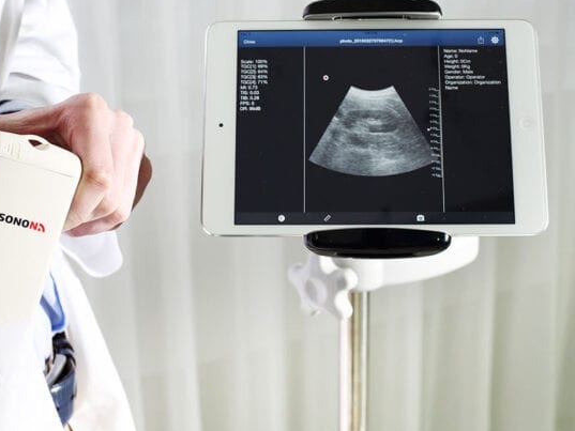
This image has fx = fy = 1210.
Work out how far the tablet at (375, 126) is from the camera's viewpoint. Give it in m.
0.705 m

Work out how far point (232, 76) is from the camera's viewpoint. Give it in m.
0.720 m

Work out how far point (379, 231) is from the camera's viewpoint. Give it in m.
0.704 m

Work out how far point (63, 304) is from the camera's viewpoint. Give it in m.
0.725 m

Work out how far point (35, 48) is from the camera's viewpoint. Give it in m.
0.748 m

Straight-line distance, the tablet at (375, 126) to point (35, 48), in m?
0.216 m

